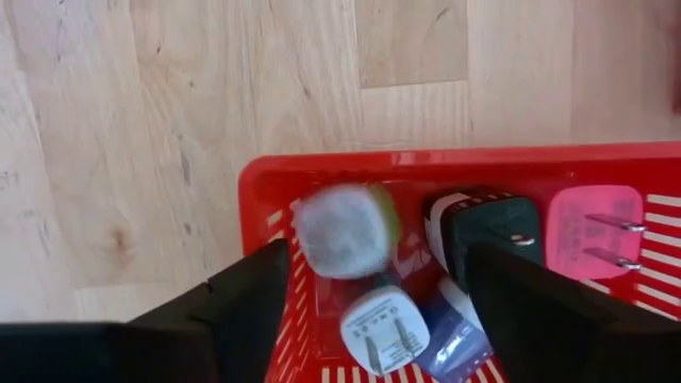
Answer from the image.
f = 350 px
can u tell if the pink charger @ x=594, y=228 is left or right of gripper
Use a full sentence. The pink charger @ x=594, y=228 lies to the gripper's right.
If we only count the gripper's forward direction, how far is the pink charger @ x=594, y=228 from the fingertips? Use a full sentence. The fingertips would come level with the pink charger @ x=594, y=228 after a forward move of 15 millimeters.
